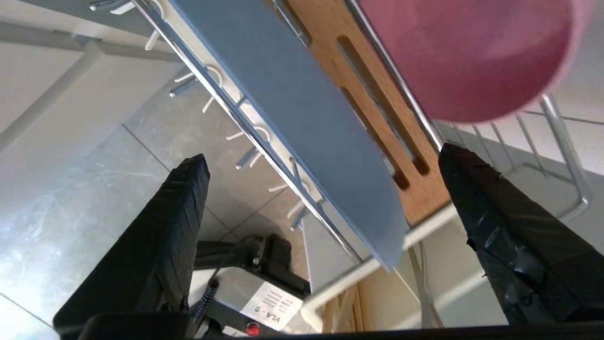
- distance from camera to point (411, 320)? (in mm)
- 250 millimetres
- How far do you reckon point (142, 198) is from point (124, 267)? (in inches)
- 33.4 inches
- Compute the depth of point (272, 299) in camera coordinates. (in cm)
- 63.0 centimetres
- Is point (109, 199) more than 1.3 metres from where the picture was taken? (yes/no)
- No
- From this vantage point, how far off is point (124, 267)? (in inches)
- 2.8 inches
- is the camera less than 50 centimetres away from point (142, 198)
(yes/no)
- No
